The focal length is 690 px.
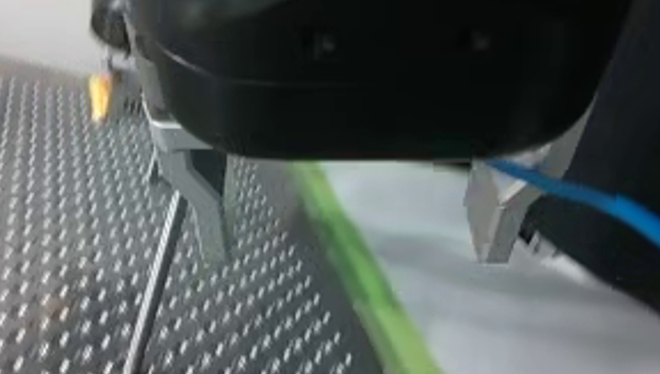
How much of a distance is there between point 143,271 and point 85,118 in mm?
242

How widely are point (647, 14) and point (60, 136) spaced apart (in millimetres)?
590

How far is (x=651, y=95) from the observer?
0.725 metres

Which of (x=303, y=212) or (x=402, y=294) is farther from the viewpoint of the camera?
(x=303, y=212)

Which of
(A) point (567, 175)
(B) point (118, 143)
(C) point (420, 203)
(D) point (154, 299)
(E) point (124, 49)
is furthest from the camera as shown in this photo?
(A) point (567, 175)

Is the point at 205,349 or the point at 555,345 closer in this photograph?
the point at 205,349

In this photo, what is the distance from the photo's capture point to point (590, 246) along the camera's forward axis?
760mm

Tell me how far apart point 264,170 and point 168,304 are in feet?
0.838

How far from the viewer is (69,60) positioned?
3.659 ft

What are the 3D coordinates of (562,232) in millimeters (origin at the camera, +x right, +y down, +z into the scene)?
(258, 51, 786)

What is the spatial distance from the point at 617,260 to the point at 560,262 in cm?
5.6

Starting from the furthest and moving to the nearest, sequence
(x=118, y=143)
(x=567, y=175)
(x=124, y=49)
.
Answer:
1. (x=567, y=175)
2. (x=118, y=143)
3. (x=124, y=49)

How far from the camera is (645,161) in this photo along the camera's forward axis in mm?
725

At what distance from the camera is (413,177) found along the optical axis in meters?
0.791

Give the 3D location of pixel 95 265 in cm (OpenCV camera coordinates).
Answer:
(-13.8, 4.6, 40.4)

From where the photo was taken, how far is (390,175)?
76.5cm

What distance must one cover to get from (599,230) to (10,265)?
1.961ft

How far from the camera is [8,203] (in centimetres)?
43.5

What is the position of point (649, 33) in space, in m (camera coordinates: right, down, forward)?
(0.326, -0.157, 0.734)

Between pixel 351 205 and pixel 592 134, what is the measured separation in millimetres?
306

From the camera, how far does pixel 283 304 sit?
0.438m

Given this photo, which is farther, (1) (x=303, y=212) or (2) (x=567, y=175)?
(2) (x=567, y=175)

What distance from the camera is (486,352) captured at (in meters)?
0.483
